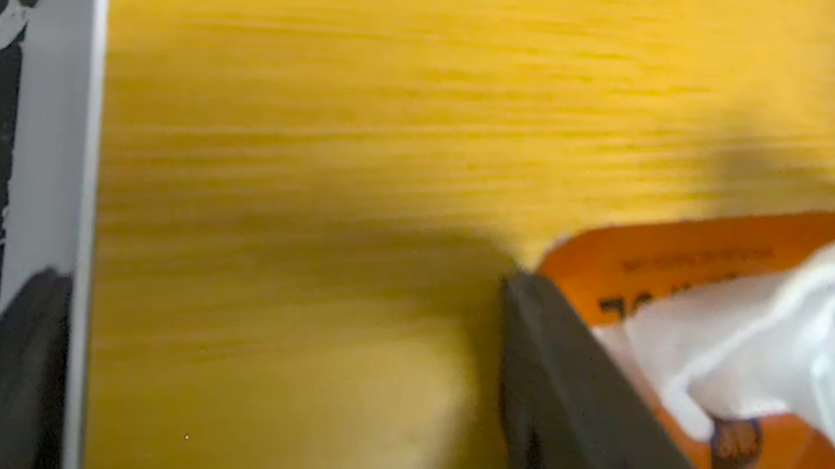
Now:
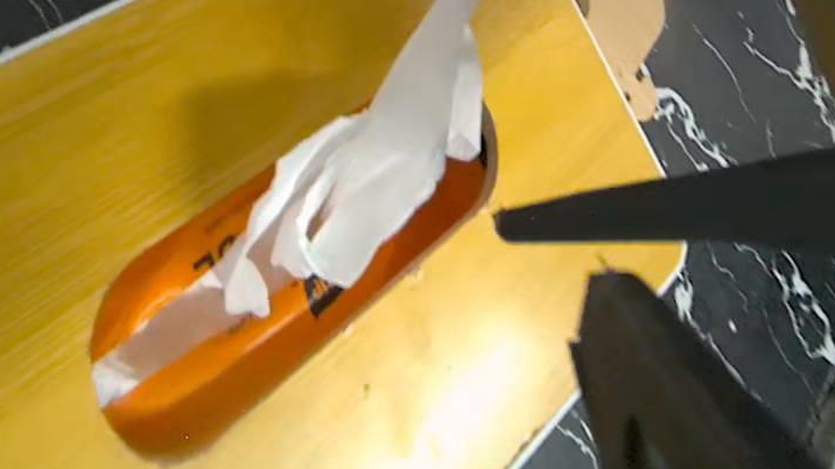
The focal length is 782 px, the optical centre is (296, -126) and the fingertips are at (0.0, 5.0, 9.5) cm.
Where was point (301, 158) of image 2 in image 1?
out of view
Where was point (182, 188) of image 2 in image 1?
[667, 169]
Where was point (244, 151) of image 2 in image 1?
[753, 171]
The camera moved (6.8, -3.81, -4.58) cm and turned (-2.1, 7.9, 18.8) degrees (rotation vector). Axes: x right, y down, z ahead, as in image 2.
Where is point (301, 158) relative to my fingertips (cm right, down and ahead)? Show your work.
Match in image 1: out of view, so can't triangulate
Depth by eye: about 17.1 cm
Right of the camera: about 0.1 cm
Down from the camera: about 5.8 cm
Offset = (right, down, depth) - fingertips = (0.1, 5.8, 17.1) - (0.0, 5.0, 9.5) = (0.1, 0.8, 7.6) cm
Between the fingers? no
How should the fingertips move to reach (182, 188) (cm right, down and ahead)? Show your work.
Match in image 1: (667, 169)
Lens distortion: small
With the camera's turn undone = (667, 169) rotated by (2.1, -7.9, -18.8) degrees = (605, 12)
Parallax in x = 605 - 182 = 423 px
Pixels from centre = 605 - 296 = 309 px
Depth = (focal length * move right - pixels from centre * move ahead) / parallax = (782 * 6.8 - 309 * (-4.58)) / 423 = (5317.6 - (-1415.22)) / 423 = 6732.82 / 423 = 15.9 cm
Right of the camera: about -2.3 cm
Down from the camera: about 6.0 cm
Offset = (right, down, depth) - fingertips = (-2.3, 6.0, 15.9) - (0.0, 5.0, 9.5) = (-2.3, 1.0, 6.4) cm
Between the fingers? no
